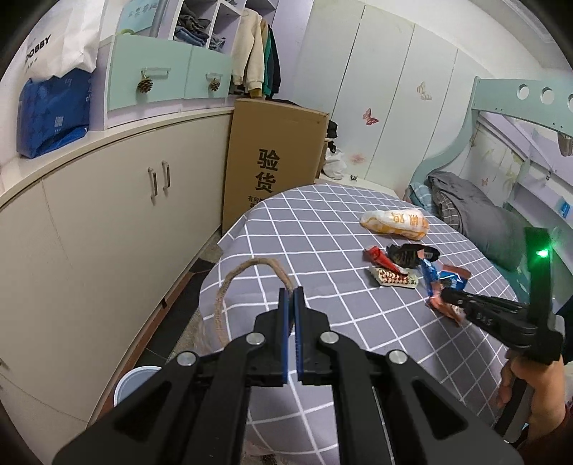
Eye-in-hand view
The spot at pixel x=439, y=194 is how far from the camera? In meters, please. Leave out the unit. 1.244
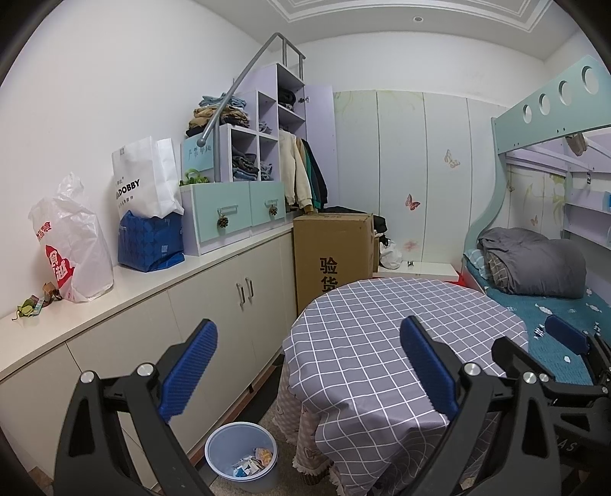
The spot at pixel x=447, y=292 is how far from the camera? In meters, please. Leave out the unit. 0.624
